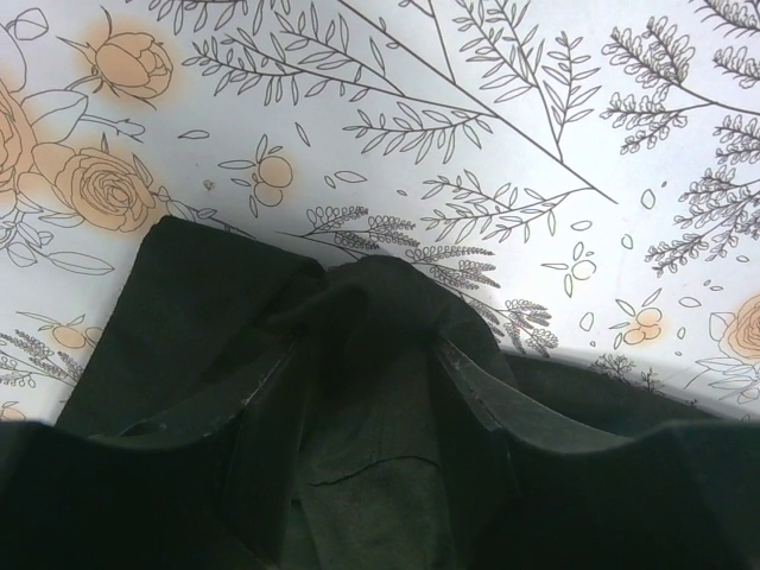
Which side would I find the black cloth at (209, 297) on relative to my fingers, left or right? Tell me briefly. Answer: To reach the black cloth at (209, 297), the hand has to go left.
